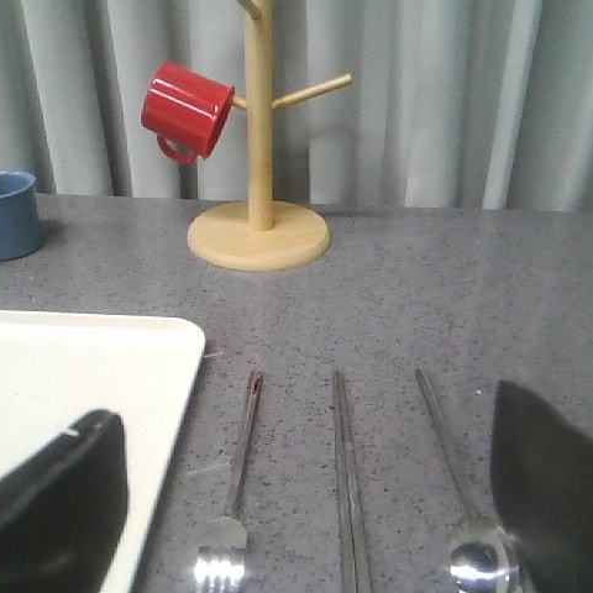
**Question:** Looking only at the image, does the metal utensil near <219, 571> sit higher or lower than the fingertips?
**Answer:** In the image, the metal utensil near <219, 571> appears lower than the fingertips.

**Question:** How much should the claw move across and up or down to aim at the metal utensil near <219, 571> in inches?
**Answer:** Move 2 inches left and 7 inches down.

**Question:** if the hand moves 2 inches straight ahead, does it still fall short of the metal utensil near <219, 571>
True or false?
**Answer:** true

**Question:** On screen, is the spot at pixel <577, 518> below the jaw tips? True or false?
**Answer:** True.

